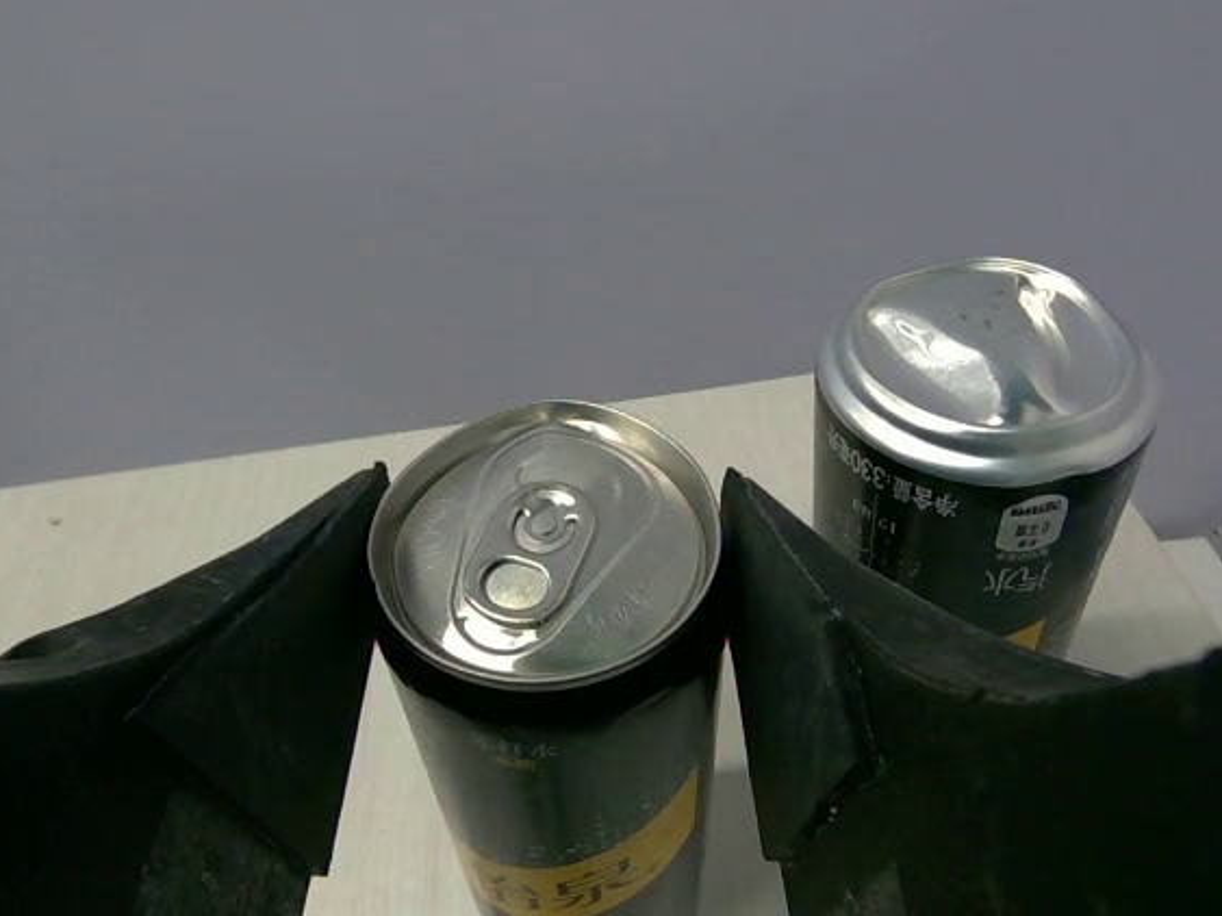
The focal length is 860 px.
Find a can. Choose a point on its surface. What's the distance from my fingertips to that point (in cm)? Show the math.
Where the fingertips would meet: at (553, 497), depth ~ 14.9 cm
Can: at (545, 548), depth ~ 12.5 cm
Ahead = object depth - fingertip depth = 12.5 - 14.9 = -2.4 cm
Right of the fingertips ~ 0.0 cm
Down from the fingertips ~ 0.4 cm
Distance = sqrt(ahead**2 + right**2 + down**2) = sqrt((-2.4)**2 + 0.0**2 + 0.4**2) = 2.4 cm
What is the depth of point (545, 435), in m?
0.140
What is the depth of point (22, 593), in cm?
31.9
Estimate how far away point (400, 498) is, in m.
0.133
